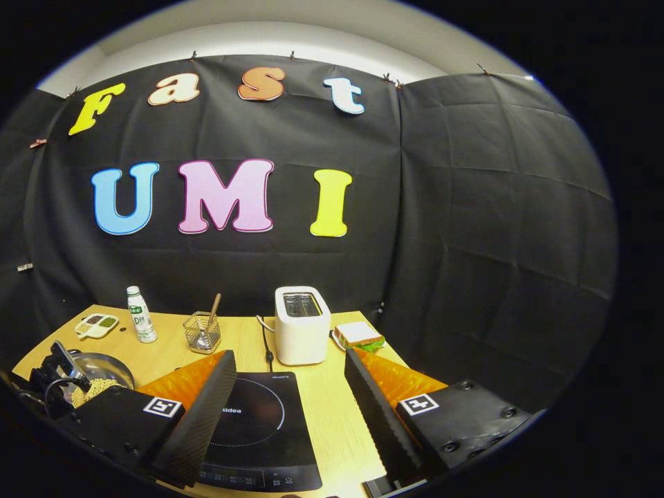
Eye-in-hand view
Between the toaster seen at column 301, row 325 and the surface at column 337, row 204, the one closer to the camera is the toaster seen at column 301, row 325.
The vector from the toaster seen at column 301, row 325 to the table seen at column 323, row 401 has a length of 20.7 cm.
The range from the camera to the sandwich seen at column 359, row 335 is 58.5 cm.
